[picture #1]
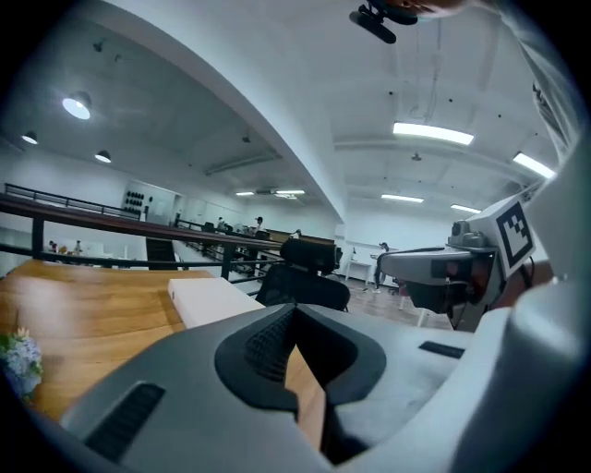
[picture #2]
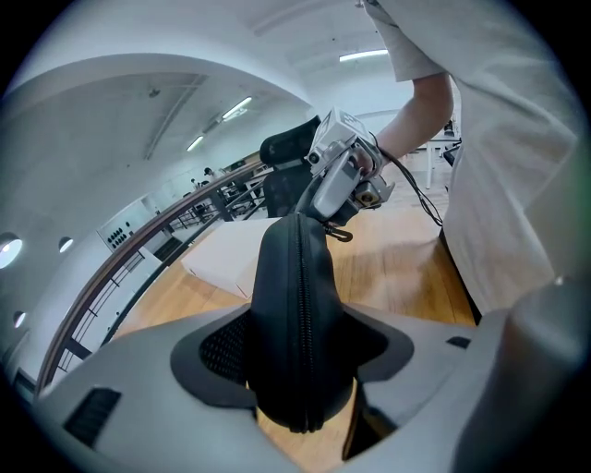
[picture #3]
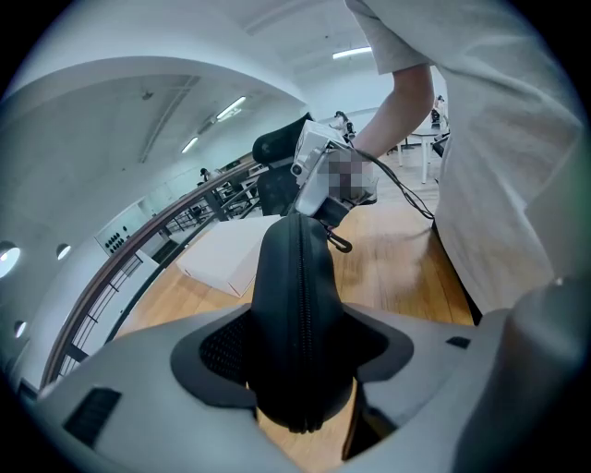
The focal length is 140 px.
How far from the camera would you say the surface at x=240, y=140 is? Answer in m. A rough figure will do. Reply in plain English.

The surface at x=240, y=140 sits about 3.9 m away.

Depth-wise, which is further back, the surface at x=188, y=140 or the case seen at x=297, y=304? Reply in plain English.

That's the surface at x=188, y=140.

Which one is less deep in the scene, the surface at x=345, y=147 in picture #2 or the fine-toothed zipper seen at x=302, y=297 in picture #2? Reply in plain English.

The fine-toothed zipper seen at x=302, y=297 in picture #2 is nearer.

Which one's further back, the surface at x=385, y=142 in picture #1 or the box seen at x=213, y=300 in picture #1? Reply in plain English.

That would be the surface at x=385, y=142 in picture #1.

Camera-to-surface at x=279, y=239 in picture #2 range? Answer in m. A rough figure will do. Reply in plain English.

0.1 m or so.

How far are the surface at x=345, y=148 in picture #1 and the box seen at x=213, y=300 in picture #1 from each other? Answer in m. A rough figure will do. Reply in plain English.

They're about 3.3 m apart.

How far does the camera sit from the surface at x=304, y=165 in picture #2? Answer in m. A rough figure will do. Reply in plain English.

About 0.6 m from the camera.

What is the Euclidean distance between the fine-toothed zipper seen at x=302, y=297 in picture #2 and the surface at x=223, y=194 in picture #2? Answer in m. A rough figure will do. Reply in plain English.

Close to 3.1 m.

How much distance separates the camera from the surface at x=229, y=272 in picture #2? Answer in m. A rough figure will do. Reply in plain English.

0.3 m.

